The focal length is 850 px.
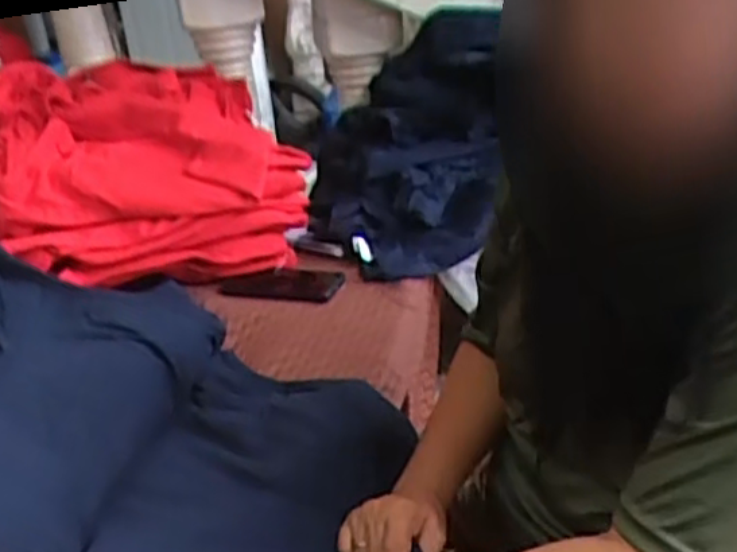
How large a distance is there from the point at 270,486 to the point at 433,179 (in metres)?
0.666

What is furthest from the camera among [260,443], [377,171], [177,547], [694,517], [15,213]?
[377,171]

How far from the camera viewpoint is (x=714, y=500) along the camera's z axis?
1.714ft

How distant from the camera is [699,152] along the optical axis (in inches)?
28.12

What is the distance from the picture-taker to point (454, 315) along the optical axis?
124.5cm

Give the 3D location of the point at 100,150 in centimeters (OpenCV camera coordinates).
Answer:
(-39.3, -18.5, 122.8)

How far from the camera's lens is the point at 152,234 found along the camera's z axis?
1139 millimetres

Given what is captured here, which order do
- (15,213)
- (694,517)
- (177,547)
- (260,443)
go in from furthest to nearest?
(15,213) → (260,443) → (177,547) → (694,517)

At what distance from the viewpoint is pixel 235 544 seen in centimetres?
67.4

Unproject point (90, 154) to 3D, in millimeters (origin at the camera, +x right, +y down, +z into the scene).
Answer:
(-407, -179, 1228)

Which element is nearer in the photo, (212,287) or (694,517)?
(694,517)

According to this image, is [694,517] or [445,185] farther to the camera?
[445,185]

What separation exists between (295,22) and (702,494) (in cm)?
227.8

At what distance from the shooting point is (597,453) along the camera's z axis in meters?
0.720

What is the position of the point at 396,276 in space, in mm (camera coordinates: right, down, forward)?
(39, 1, 1174)

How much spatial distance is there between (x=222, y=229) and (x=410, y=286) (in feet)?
0.904

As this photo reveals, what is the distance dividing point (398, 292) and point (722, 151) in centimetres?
48.0

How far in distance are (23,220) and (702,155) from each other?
84.9 centimetres

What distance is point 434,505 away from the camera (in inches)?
28.34

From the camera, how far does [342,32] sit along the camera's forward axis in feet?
4.731

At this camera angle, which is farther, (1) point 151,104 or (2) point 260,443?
(1) point 151,104

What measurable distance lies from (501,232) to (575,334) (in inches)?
4.83

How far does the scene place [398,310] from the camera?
108.9 centimetres
